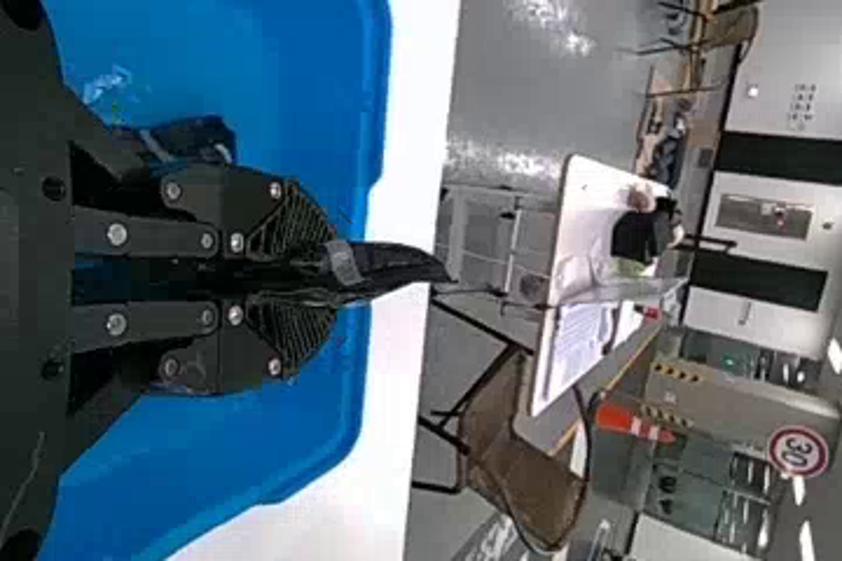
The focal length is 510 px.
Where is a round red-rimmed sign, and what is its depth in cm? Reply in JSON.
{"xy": [796, 445], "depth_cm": 442.8}
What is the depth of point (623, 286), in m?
1.35
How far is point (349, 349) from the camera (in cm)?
35.7
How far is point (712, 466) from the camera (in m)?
8.56
